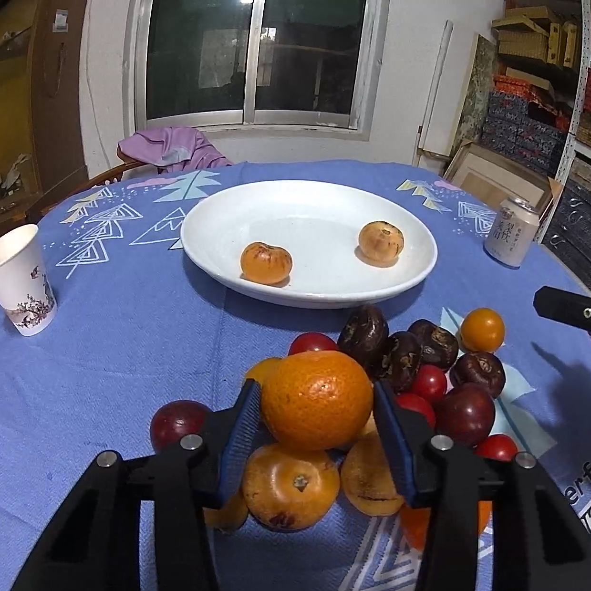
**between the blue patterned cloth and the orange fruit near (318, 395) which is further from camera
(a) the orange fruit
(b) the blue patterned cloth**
(b) the blue patterned cloth

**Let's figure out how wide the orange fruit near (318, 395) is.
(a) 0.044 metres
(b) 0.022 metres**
(a) 0.044 metres

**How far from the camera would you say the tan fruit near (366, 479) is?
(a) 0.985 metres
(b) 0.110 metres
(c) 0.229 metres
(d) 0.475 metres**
(b) 0.110 metres

